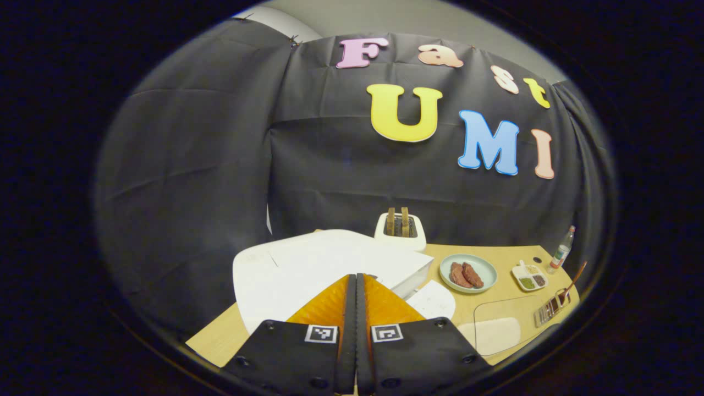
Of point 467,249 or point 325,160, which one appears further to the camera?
point 325,160

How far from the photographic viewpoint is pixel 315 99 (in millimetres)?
737

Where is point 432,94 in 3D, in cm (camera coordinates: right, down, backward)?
(36.4, -56.2, -60.4)

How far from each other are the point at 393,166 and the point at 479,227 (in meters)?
0.534

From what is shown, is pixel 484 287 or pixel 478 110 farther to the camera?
pixel 478 110

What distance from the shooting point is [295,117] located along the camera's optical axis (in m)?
0.783

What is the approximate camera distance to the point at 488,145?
0.583 m

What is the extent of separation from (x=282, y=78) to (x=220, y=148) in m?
0.642

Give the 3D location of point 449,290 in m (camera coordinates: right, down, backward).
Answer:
(0.282, 0.292, -0.395)

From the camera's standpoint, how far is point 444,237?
73.7 centimetres

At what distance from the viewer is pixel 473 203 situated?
2.186 ft

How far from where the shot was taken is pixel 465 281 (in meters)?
0.400

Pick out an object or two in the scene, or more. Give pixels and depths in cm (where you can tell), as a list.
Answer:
- white toaster [400, 234]
- small bottle [561, 254]
- plate [468, 273]: 41.8 cm
- white rice cooker [286, 269]

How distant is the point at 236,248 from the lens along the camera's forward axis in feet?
2.353

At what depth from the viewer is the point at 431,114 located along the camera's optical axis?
63.0cm

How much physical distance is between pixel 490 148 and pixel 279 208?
1134mm

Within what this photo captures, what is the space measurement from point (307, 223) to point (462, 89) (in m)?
1.114

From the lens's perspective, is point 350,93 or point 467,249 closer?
point 467,249
